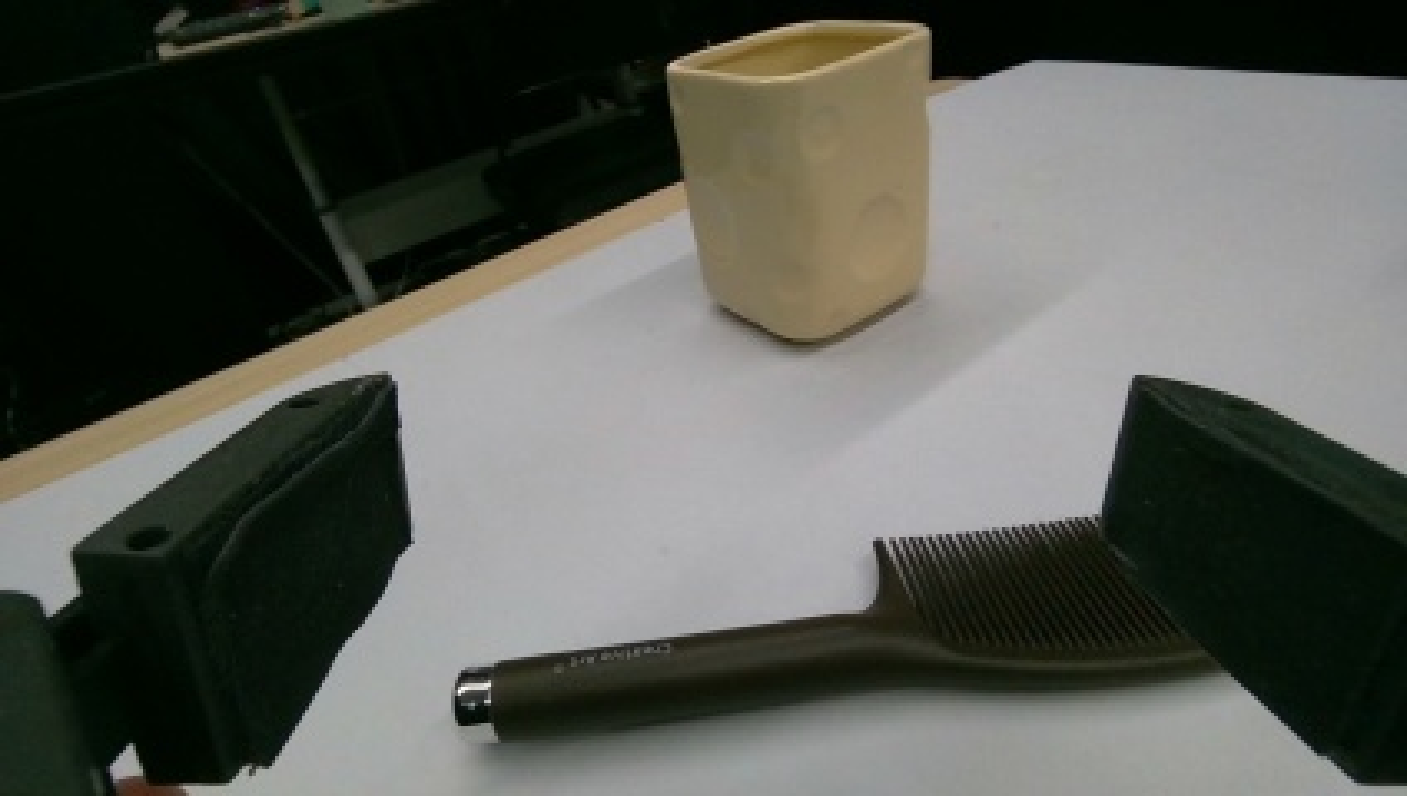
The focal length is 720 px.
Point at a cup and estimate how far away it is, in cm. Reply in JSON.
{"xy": [798, 107], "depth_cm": 24.2}
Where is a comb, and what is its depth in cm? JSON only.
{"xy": [1010, 608], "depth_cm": 18.0}
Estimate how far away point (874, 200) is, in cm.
27.5
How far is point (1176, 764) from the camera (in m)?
0.152
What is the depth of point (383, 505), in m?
0.087
